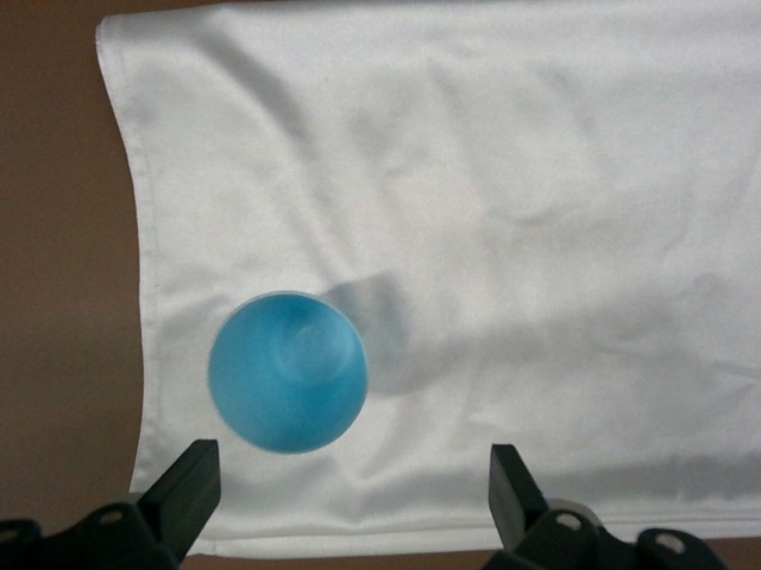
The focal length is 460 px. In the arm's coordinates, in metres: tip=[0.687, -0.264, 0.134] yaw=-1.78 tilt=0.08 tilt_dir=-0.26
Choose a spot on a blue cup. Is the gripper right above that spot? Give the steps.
Blue cup: at (287, 361)
Going straight down, the gripper lands at: (367, 386)
Error right in the picture ~ -0.049 m
Error up in the picture ~ 0.018 m
Picture right, in the arm's axes = (cos(yaw), sin(yaw)) = (cos(-1.78), sin(-1.78)) = (-0.208, -0.978)
Picture up, in the arm's axes = (-sin(yaw), cos(yaw)) = (0.978, -0.208)
Move = error right * picture right + error up * picture up = -0.049 * (-0.208, -0.978) + 0.018 * (0.978, -0.208) = (0.028, 0.044) m
Target = tip + move = (0.687, -0.264) + (0.028, 0.044) = (0.715, -0.220) m
Distance to move = sqrt(0.028**2 + 0.044**2) = 0.052 m
Lined up (within 0.02 m)? 0.052 >= 0.02, so no
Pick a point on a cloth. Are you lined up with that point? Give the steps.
Cloth: at (516, 184)
Going straight down, the gripper lands at: (367, 386)
Error right in the picture ~ 0.097 m
Error up in the picture ~ 0.126 m
Picture right, in the arm's axes = (cos(yaw), sin(yaw)) = (cos(-1.78), sin(-1.78)) = (-0.208, -0.978)
Picture up, in the arm's axes = (-sin(yaw), cos(yaw)) = (0.978, -0.208)
Move = error right * picture right + error up * picture up = 0.097 * (-0.208, -0.978) + 0.126 * (0.978, -0.208) = (0.103, -0.121) m
Target = tip + move = (0.687, -0.264) + (0.103, -0.121) = (0.790, -0.385) m
Distance to move = sqrt(0.103**2 + (-0.121)**2) = 0.159 m
Lined up (within 0.02 m)? 0.159 >= 0.02, so no
